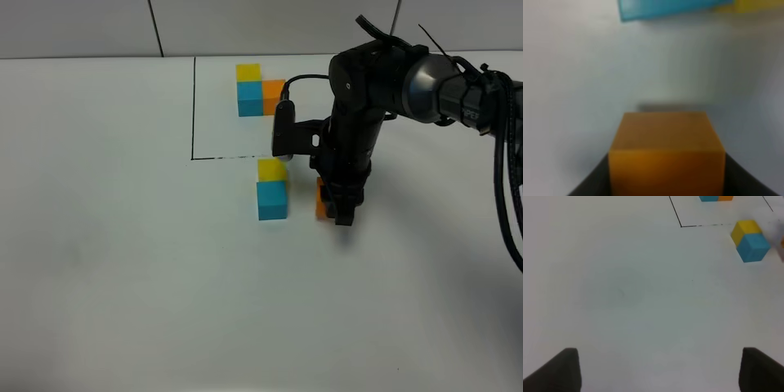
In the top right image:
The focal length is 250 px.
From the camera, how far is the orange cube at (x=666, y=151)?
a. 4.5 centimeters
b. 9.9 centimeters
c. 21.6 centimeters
b
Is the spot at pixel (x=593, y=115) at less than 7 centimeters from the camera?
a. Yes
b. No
b
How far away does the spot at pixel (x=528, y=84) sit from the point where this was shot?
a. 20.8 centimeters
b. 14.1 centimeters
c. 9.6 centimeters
b
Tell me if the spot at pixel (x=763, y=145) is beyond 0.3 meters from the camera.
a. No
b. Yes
a
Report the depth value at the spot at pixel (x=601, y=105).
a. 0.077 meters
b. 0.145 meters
b
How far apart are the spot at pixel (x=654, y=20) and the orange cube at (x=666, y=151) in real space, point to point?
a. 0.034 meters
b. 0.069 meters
b
